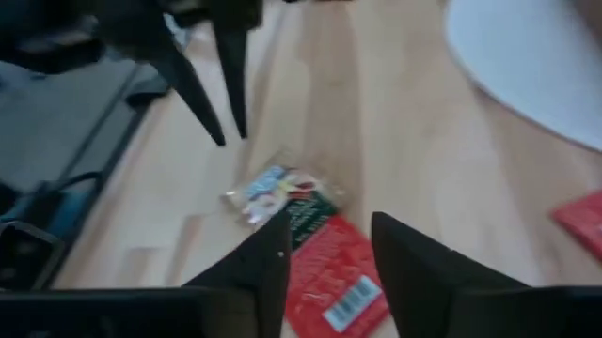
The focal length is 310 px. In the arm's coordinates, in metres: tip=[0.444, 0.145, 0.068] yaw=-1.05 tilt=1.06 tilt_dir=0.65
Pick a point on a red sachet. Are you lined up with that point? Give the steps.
Red sachet: pixel (337, 308)
Spot straight below the gripper: (351, 290)
Offset right in the picture ≈ -0.009 m
Offset up in the picture ≈ -0.009 m
Picture right, in the arm's axes = (cos(yaw), sin(yaw)) = (cos(-1.05), sin(-1.05)) = (0.498, -0.867)
Picture up, in the arm's axes = (-sin(yaw), cos(yaw)) = (0.867, 0.498)
Move = offset right × picture right + offset up × picture up = -0.009 × (0.498, -0.867) + (-0.009) × (0.867, 0.498) = (-0.012, 0.003) m
Goal = tip + move = (0.444, 0.145) + (-0.012, 0.003) = (0.432, 0.148) m
Length of the move = √((-0.012)² + 0.003²) = 0.012 m
Lined up (within 0.02 m)? 0.012 < 0.02, so yes
